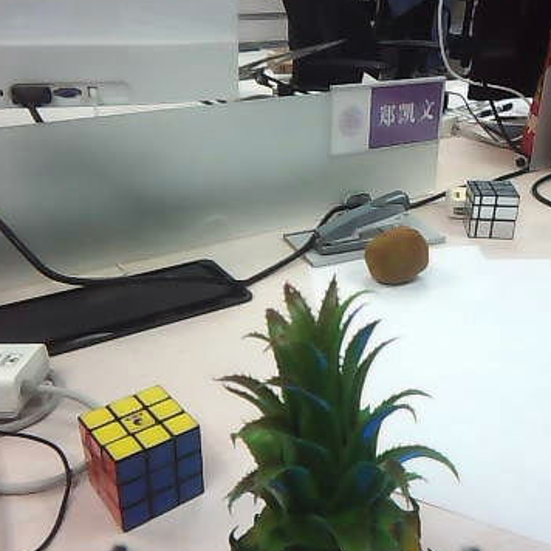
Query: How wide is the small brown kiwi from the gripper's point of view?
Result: 6.8 centimeters
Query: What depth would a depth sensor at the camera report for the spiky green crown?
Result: 27.8 centimeters
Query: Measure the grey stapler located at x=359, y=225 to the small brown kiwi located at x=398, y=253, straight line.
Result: 10.1 centimeters
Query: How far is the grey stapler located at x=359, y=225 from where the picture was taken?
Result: 82.8 centimeters
